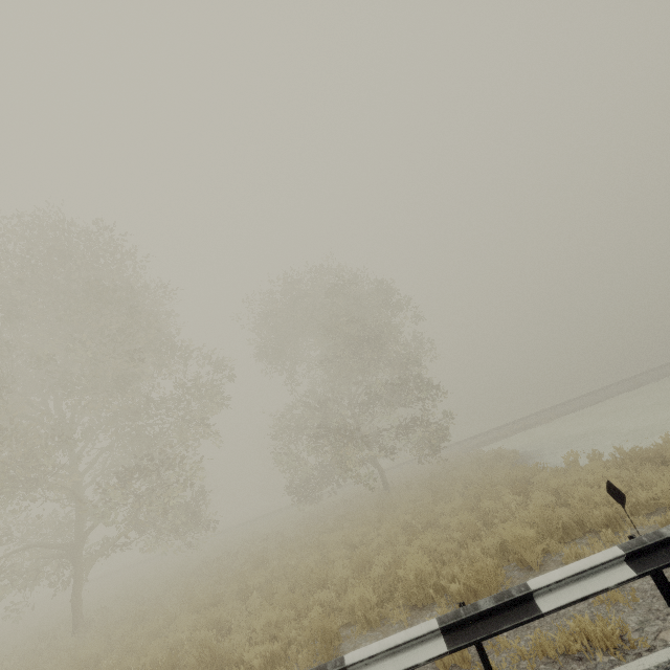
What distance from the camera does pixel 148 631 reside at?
31.4ft

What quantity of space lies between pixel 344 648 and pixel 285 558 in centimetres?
781

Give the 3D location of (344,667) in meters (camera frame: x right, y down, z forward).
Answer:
(0.10, 3.29, 3.32)

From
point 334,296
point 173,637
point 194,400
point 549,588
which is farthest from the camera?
point 334,296

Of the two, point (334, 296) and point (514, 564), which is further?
point (334, 296)

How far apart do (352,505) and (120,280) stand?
1835cm

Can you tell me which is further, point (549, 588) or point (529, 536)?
point (529, 536)

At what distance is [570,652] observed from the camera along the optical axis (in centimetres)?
362

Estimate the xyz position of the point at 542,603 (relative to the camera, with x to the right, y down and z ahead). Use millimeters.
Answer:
(2077, 2683, 3348)

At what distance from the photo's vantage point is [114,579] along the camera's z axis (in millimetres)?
30344

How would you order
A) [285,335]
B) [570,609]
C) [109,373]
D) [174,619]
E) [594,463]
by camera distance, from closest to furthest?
1. [570,609]
2. [594,463]
3. [174,619]
4. [109,373]
5. [285,335]

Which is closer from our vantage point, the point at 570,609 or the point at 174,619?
the point at 570,609

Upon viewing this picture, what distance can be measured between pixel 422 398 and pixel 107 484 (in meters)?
15.7

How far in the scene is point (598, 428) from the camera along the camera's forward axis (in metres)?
19.1

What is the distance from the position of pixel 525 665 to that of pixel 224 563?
1654 centimetres

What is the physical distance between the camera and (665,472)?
6898 mm

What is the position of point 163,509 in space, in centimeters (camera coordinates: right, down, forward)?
(-749, 763, 1466)

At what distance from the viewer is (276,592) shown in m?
9.09

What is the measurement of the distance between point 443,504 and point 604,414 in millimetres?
22154

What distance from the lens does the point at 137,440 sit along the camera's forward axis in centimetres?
1630

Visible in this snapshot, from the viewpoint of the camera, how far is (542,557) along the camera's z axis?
5531 millimetres

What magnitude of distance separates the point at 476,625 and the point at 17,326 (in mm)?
17274

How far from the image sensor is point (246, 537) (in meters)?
24.8
